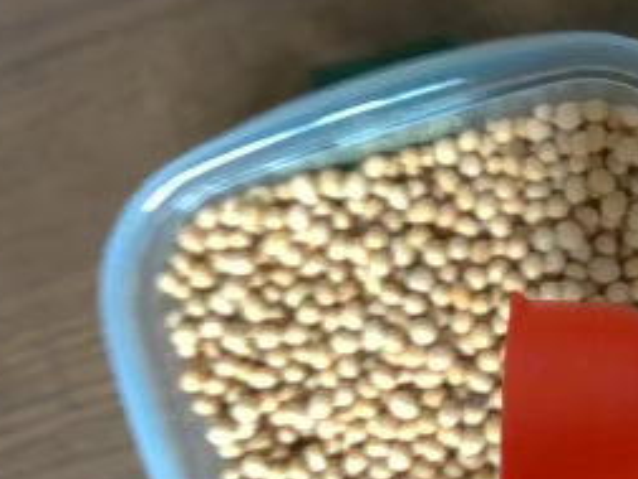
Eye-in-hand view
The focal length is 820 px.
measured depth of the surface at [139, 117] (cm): 29
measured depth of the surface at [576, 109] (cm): 20
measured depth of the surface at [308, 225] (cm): 21
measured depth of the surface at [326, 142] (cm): 20
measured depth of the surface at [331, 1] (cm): 27
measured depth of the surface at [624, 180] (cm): 20
